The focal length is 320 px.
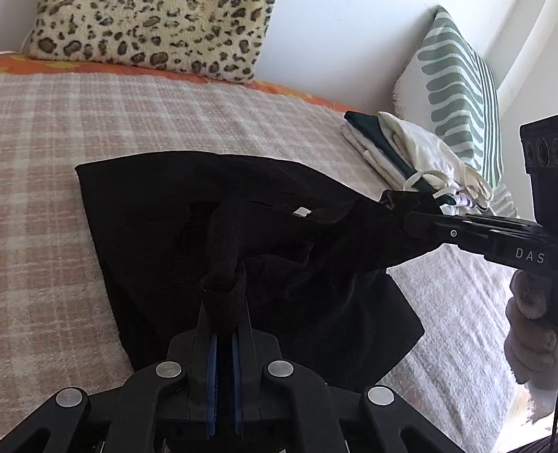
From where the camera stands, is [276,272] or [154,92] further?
[154,92]

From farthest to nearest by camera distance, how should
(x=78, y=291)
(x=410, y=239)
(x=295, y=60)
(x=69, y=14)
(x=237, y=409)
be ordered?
1. (x=295, y=60)
2. (x=69, y=14)
3. (x=410, y=239)
4. (x=78, y=291)
5. (x=237, y=409)

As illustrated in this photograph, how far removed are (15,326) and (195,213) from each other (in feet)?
0.444

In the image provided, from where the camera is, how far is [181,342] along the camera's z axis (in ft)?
0.295

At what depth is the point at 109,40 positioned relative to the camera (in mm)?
338

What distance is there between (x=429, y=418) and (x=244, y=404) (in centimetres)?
21.7

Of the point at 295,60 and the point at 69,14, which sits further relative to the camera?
the point at 295,60

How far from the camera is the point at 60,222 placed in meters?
0.172

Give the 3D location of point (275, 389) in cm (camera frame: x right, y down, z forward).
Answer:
(0.0, 4.1, 7.4)

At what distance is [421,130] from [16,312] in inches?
25.49

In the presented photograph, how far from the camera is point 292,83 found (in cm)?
69.3

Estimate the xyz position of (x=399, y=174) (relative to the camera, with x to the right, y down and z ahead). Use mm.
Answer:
(176, -74, 440)

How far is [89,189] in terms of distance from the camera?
19.3cm

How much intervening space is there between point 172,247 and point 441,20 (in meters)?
0.979

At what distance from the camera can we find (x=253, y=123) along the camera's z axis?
1.293 feet

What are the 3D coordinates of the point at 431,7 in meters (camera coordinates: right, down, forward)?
(0.480, -0.623, 0.701)

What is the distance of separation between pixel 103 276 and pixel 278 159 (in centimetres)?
21.4

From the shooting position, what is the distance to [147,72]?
387mm

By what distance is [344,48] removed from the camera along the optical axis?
689 mm

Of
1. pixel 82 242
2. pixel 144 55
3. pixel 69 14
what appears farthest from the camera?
pixel 144 55

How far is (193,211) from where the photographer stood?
0.694 feet

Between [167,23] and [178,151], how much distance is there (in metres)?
0.260
